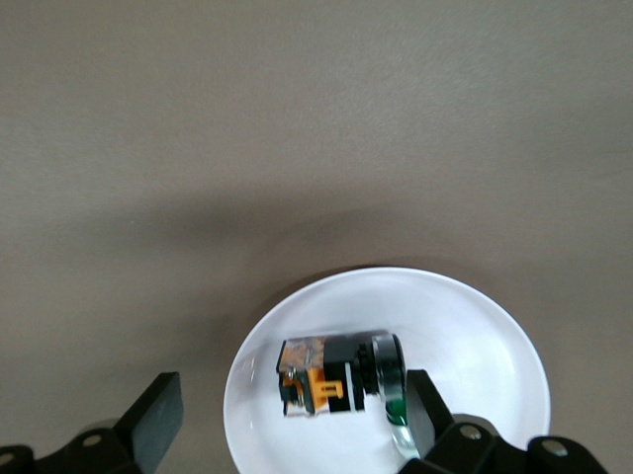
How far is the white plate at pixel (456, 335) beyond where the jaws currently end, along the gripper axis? 5.4 cm
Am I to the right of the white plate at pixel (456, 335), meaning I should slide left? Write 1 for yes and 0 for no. 0
